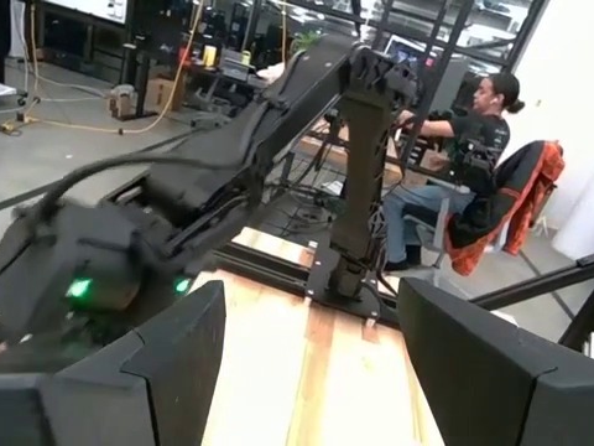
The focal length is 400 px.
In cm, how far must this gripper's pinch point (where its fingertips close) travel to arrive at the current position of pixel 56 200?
17.4

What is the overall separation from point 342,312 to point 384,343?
82 mm

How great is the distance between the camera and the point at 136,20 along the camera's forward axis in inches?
152.24

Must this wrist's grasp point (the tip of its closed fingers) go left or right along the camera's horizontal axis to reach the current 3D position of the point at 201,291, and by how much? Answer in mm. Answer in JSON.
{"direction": "left", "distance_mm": 27}

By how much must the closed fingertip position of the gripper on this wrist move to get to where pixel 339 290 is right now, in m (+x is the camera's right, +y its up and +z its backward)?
(0.065, -0.091, -0.556)

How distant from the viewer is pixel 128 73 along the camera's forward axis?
14.156ft

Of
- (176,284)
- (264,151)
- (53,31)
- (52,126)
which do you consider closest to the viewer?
(176,284)

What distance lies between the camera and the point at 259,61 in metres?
4.127

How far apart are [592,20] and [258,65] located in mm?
3014

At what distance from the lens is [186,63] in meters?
3.875

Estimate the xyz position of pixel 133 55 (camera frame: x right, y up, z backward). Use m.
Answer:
(-1.726, 1.761, -4.110)

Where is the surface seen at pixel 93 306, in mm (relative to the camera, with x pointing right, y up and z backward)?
(-117, -48, -223)

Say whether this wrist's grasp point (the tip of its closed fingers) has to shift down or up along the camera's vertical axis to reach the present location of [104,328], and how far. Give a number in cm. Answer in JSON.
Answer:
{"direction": "down", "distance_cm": 5.2}

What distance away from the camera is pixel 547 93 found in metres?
3.841

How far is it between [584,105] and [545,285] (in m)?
3.957

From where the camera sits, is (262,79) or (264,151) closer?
(264,151)

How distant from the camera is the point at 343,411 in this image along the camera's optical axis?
0.471 metres

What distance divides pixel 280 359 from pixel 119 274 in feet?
1.103

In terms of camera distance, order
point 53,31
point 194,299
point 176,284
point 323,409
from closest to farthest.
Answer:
point 194,299 → point 176,284 → point 323,409 → point 53,31

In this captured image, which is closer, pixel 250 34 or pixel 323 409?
pixel 323 409

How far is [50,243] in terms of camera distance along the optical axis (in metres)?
0.205

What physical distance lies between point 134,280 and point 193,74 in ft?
14.060

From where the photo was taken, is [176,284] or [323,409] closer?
[176,284]

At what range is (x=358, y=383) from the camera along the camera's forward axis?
52.3cm

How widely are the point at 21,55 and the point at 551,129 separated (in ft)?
17.398

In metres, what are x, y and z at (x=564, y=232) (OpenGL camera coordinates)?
(2.485, -0.088, -3.839)

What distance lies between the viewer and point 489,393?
2.78 inches
